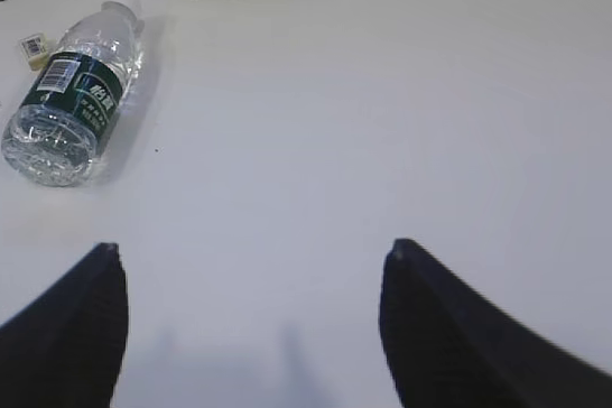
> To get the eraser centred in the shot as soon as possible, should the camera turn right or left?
left
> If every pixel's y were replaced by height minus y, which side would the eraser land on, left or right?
left
